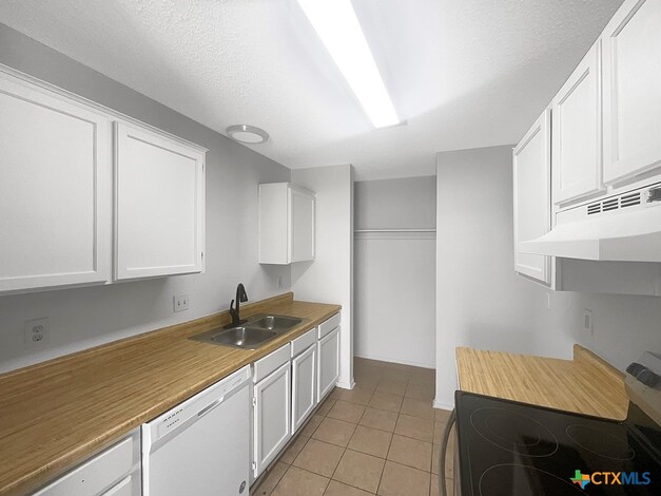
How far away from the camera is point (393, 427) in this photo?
228cm

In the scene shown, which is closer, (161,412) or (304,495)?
(161,412)

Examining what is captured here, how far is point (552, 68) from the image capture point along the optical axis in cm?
139

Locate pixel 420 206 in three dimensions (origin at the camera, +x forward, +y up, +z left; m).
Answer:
(3.47, 0.53, -1.14)

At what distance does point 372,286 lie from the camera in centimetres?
369

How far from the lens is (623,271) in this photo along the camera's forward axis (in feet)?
3.62

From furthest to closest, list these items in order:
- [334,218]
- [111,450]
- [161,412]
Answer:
[334,218] > [161,412] > [111,450]

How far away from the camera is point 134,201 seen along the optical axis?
128 cm

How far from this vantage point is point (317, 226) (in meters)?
3.12

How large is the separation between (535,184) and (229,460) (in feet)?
6.80

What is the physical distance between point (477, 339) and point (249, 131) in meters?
2.60

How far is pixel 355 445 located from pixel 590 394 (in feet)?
5.04

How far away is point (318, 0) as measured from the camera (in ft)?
3.00

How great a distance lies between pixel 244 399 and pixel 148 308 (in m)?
0.81

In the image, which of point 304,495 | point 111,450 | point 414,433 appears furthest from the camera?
point 414,433

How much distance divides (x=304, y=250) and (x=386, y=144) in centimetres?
130

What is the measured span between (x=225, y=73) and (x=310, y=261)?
2.03 m

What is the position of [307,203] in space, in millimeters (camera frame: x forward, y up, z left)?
(2916, 481, 251)

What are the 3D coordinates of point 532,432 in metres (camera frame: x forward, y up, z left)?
(1.00, -0.67, -0.74)

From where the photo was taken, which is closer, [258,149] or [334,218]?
[258,149]

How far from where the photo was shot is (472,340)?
248cm

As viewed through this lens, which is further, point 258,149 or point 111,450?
point 258,149

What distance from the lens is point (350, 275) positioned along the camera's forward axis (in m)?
2.97
